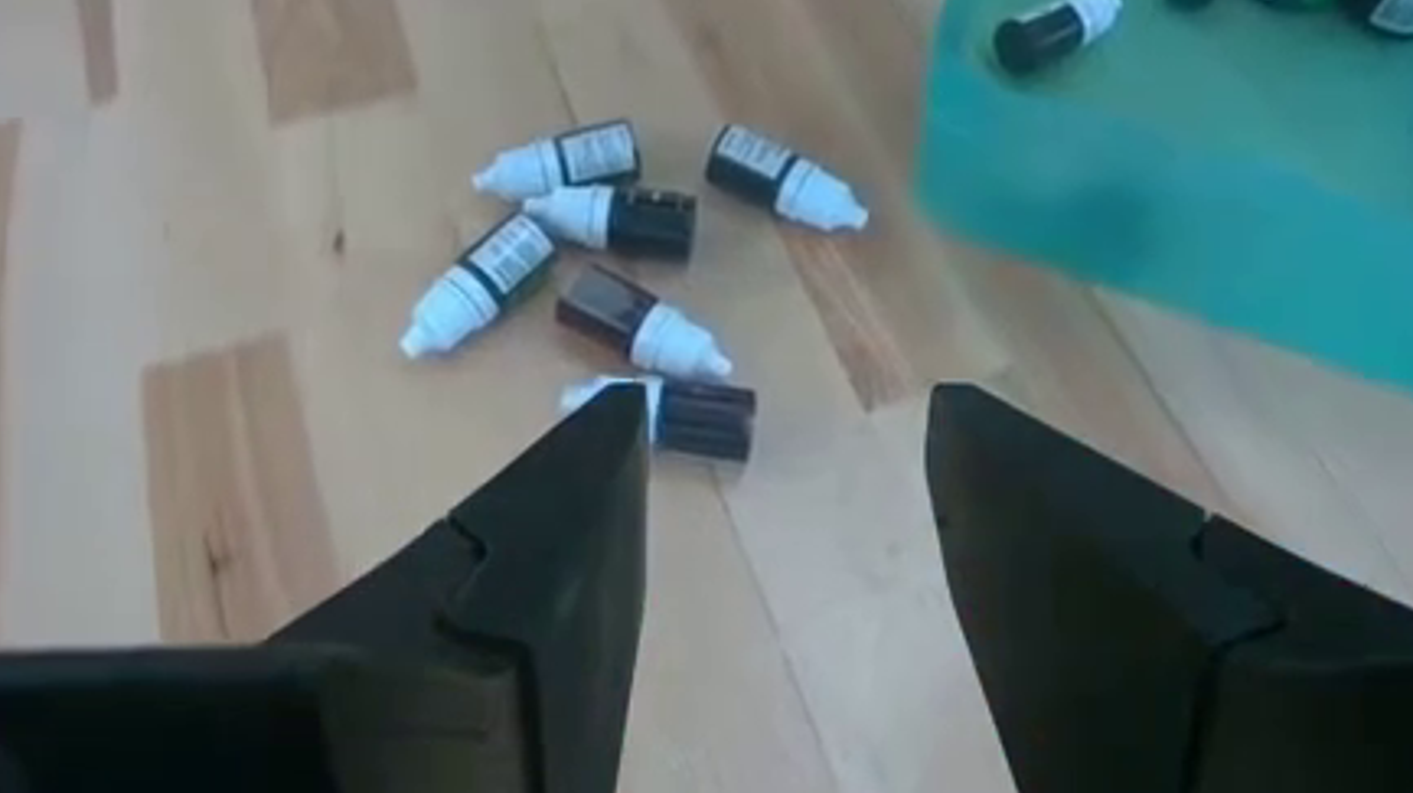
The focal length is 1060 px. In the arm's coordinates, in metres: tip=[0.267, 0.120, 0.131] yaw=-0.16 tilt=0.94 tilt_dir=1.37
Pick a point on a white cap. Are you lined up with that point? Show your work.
White cap: pixel (572, 207)
Going straight down, the gripper lands at: (695, 697)
Offset right in the picture ≈ -0.034 m
Offset up in the picture ≈ 0.125 m
Picture right, in the arm's axes = (cos(yaw), sin(yaw)) = (cos(-0.16), sin(-0.16)) = (0.987, -0.159)
Picture up, in the arm's axes = (-sin(yaw), cos(yaw)) = (0.159, 0.987)
Move = offset right · picture right + offset up · picture up = -0.034 · (0.987, -0.159) + 0.125 · (0.159, 0.987) = (-0.014, 0.129) m
Target = tip + move = (0.267, 0.120) + (-0.014, 0.129) = (0.253, 0.249) m
Distance to move = √((-0.014)² + 0.129²) = 0.130 m
Lined up (within 0.02 m)? 0.130 ≥ 0.02, so no
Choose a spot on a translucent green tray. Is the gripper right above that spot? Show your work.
Translucent green tray: pixel (1391, 249)
Going straight down, the gripper lands at: (695, 697)
Offset right in the picture ≈ 0.161 m
Offset up in the picture ≈ 0.090 m
Picture right, in the arm's axes = (cos(yaw), sin(yaw)) = (cos(-0.16), sin(-0.16)) = (0.987, -0.159)
Picture up, in the arm's axes = (-sin(yaw), cos(yaw)) = (0.159, 0.987)
Move = offset right · picture right + offset up · picture up = 0.161 · (0.987, -0.159) + 0.090 · (0.159, 0.987) = (0.173, 0.063) m
Target = tip + move = (0.267, 0.120) + (0.173, 0.063) = (0.440, 0.183) m
Distance to move = √(0.173² + 0.063²) = 0.184 m
Lined up (within 0.02 m)? 0.184 ≥ 0.02, so no
